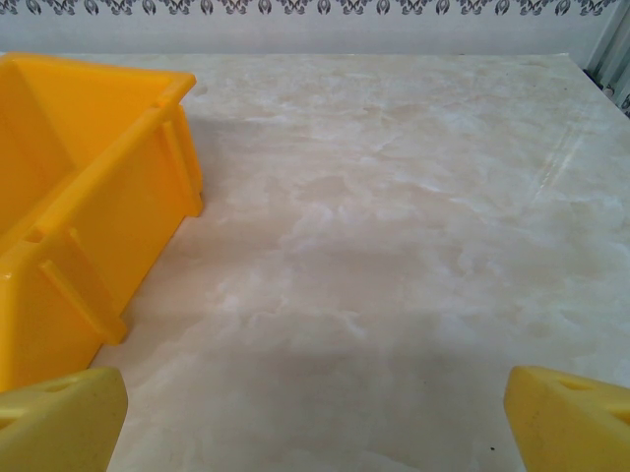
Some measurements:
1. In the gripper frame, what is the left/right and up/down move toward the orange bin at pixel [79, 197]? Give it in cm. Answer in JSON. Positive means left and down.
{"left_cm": 9.0, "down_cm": -2.4}
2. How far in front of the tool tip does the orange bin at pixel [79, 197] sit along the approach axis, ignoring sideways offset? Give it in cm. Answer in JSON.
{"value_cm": 7.0}
